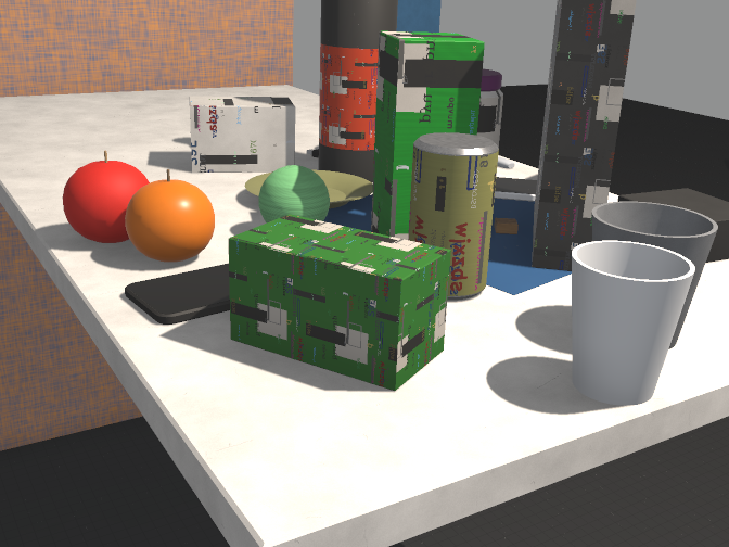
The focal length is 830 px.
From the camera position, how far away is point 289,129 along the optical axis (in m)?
1.008

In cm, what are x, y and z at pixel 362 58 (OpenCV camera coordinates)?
(-0.2, -24.1, 93.5)

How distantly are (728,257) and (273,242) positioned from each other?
18.22 inches

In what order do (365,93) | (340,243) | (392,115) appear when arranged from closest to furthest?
1. (340,243)
2. (392,115)
3. (365,93)

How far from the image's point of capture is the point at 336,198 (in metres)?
0.909

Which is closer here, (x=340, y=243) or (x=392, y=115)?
(x=340, y=243)

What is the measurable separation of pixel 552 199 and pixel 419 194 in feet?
0.457

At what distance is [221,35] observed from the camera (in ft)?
5.213

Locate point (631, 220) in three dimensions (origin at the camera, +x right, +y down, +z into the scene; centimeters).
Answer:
(20.1, -3.9, 62.0)

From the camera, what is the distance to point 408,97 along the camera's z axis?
700 mm

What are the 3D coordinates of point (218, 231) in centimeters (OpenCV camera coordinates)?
(-13.9, -4.0, 80.1)

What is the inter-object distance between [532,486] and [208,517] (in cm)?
110.0

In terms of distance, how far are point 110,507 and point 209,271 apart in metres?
0.958

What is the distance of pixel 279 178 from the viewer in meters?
0.763

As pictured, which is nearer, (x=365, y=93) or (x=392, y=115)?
(x=392, y=115)

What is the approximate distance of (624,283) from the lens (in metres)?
0.475

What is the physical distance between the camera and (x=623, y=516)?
58.94 inches

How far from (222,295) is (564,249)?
29.9 centimetres

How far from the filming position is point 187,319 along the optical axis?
1.988ft

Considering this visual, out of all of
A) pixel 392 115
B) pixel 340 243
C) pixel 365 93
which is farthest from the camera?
pixel 365 93

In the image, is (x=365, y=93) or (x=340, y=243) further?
(x=365, y=93)

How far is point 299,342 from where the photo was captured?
0.548m

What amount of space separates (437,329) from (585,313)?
0.102 m
